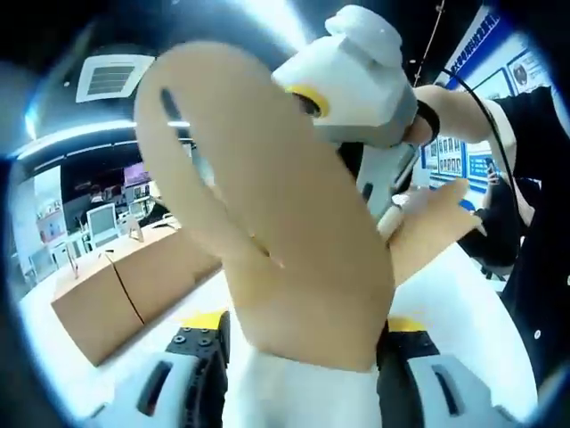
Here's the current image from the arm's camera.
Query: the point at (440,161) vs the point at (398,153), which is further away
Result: point at (440,161)
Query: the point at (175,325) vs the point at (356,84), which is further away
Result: point at (175,325)
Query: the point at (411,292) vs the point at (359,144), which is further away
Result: point at (411,292)
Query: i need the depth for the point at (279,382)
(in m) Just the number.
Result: 0.098
